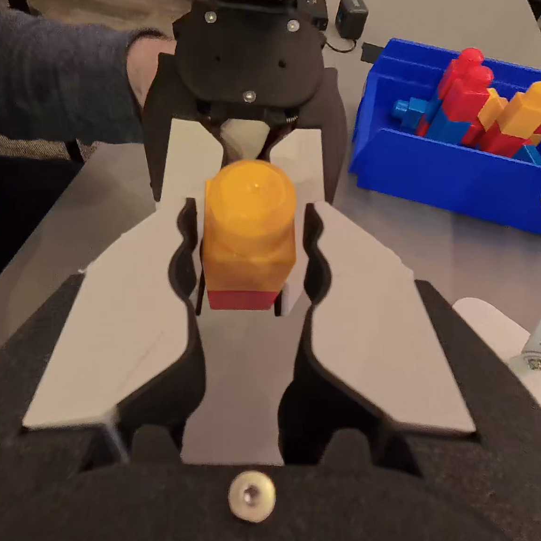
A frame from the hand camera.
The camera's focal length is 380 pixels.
<question>Looking at this photo, what's the depth of the spot at pixel column 15, row 202 (inches)?</question>
<answer>about 17.4 inches</answer>
<question>Which of the spot at pixel column 248, row 403 and the spot at pixel column 297, row 73 is at the front, depth-wise?</question>
<answer>the spot at pixel column 297, row 73</answer>
<question>How far back is the spot at pixel column 503, row 217 relative to the spot at pixel column 274, row 270, as seen by the camera (inches)?</question>
<answer>about 13.5 inches</answer>
<question>Report the depth value at the spot at pixel column 243, row 143. (in inches)</question>
<answer>about 7.8 inches</answer>
